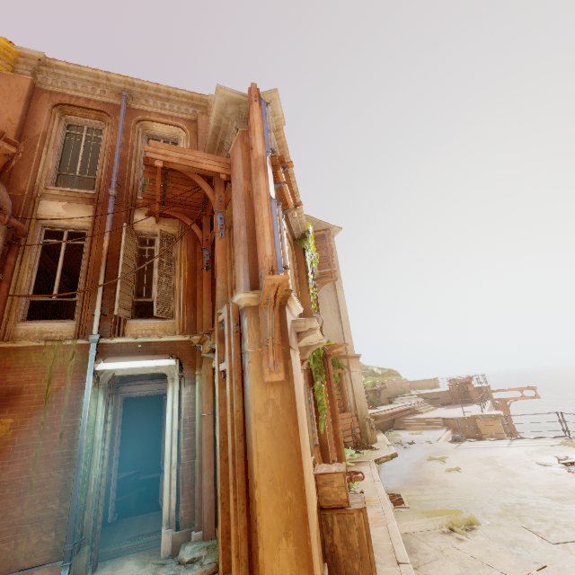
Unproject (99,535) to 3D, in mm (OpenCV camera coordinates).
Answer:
(-3869, 5088, 5910)

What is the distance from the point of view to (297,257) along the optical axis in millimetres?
11008

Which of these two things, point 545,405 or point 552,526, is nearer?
point 552,526

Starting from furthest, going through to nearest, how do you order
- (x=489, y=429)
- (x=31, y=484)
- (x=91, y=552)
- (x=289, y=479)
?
(x=489, y=429), (x=91, y=552), (x=31, y=484), (x=289, y=479)

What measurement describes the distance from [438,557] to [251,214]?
7.24m

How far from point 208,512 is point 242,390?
363 cm

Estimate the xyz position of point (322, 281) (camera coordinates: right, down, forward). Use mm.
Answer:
(2010, -331, 16281)

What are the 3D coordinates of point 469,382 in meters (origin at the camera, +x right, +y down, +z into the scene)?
(16.72, 8.71, 26.42)

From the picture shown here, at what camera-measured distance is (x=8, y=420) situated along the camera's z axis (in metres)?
5.74

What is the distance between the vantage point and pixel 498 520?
6320mm

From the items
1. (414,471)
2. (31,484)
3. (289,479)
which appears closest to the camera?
(289,479)

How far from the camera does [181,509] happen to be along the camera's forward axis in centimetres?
614

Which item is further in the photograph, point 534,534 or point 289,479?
point 534,534

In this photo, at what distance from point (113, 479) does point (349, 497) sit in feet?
21.5

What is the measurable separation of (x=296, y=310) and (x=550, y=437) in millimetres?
14959

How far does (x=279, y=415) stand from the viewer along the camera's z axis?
4.25 metres

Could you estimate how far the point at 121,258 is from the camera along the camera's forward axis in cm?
743

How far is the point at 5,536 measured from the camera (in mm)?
5176

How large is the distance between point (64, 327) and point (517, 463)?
14561 millimetres

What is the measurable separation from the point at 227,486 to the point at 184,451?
2.52 metres

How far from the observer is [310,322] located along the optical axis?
17.3 feet

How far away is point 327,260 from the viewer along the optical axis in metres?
16.8
